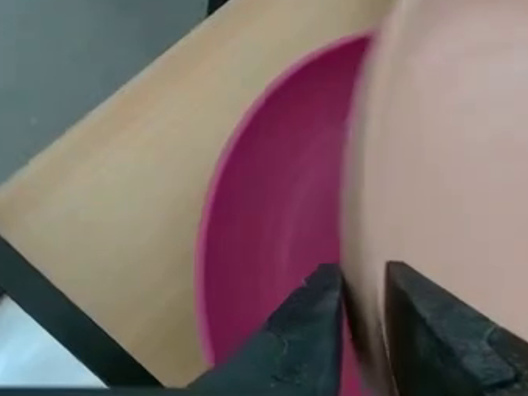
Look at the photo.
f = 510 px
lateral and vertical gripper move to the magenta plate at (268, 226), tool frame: 33 mm left / 34 mm down
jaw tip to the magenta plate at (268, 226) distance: 123 mm
